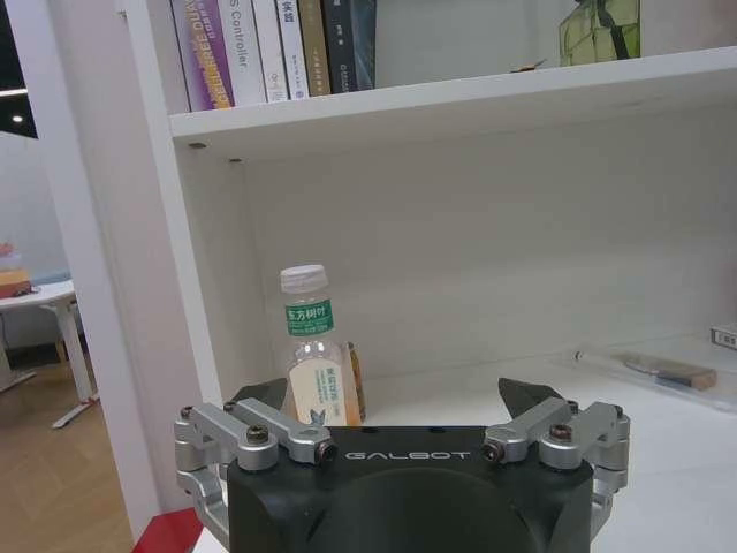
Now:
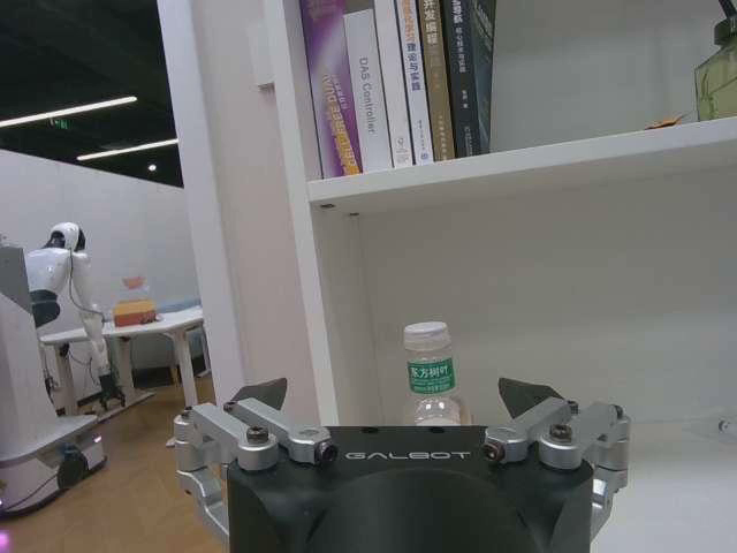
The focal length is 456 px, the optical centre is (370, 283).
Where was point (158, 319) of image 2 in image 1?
[34, 291]
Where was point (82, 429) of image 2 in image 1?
out of view
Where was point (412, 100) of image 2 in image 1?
[286, 33]
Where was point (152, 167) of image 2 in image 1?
[17, 118]
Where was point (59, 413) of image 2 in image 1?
out of view
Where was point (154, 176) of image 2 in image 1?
[20, 129]
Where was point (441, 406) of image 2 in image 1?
[321, 347]
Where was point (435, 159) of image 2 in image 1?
[311, 95]
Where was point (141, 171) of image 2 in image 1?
[0, 121]
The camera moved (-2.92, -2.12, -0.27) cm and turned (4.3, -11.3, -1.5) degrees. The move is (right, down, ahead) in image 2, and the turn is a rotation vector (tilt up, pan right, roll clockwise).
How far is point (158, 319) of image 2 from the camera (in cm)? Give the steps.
In image 1: (34, 291)
Lens distortion: small
Corrected for the turn = (34, 291) rotated by (-4.3, 11.3, 1.5) degrees = (155, 316)
Shift in x = 155 − 158 = -3 px, too small to triangulate
Depth by eye ≈ 315.9 cm
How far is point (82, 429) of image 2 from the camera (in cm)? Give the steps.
In image 1: out of view, so can't triangulate
Depth by eye ≈ 238.9 cm
